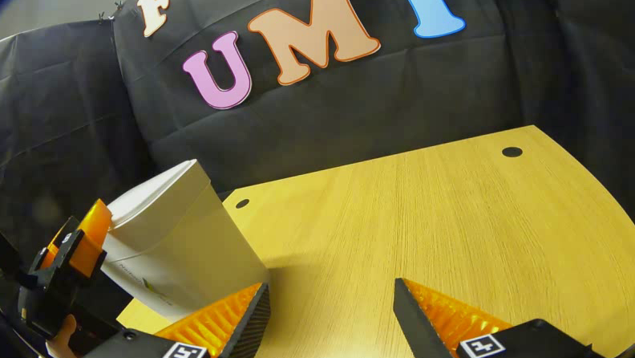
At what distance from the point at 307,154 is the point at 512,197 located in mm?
658

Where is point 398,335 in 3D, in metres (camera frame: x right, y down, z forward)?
(0.101, 0.216, 0.261)

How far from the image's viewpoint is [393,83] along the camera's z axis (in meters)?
0.705

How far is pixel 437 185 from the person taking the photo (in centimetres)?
54.2

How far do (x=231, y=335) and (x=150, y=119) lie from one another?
1.325 meters

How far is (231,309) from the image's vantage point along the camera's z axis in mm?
111

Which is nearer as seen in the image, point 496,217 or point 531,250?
point 531,250

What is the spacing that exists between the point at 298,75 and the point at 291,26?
7.56 inches

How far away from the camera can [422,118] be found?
0.723 m

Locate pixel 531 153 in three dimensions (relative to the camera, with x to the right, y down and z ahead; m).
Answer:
(0.526, -0.083, 0.490)

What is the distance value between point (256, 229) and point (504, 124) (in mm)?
798

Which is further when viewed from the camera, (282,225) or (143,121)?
(143,121)

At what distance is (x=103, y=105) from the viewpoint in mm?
923

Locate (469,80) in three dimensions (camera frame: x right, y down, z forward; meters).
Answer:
(0.432, -0.329, 0.622)

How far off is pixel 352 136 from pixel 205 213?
59.0 cm

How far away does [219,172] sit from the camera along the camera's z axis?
107.1 centimetres

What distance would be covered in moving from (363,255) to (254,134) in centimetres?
67.6

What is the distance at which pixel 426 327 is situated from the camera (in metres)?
0.087

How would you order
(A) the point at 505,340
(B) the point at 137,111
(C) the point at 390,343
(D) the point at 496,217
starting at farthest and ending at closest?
(B) the point at 137,111 > (D) the point at 496,217 > (C) the point at 390,343 > (A) the point at 505,340

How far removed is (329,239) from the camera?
508 mm

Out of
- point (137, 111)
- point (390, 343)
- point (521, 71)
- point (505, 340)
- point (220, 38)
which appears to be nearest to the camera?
point (505, 340)

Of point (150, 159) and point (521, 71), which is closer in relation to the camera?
point (521, 71)

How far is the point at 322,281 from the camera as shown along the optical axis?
0.405 meters
